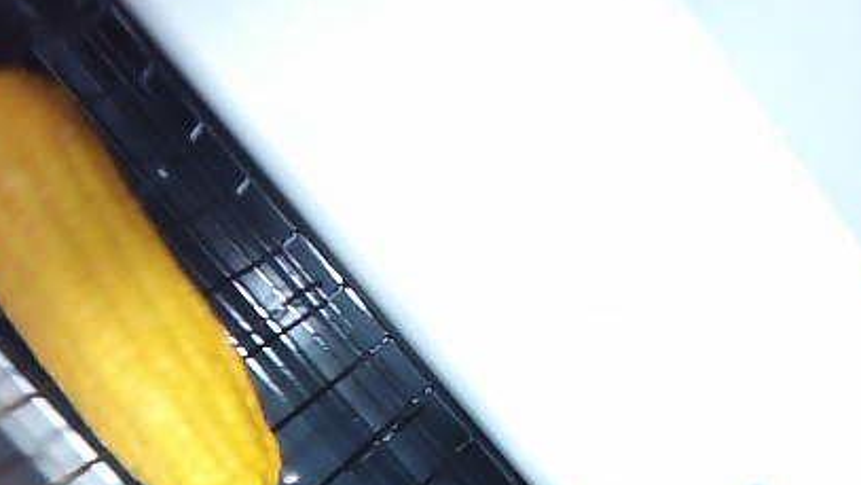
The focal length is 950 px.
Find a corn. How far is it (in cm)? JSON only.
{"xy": [92, 289], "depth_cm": 23.4}
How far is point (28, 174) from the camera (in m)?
0.232
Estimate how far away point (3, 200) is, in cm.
23.1
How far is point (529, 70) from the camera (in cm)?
24.4
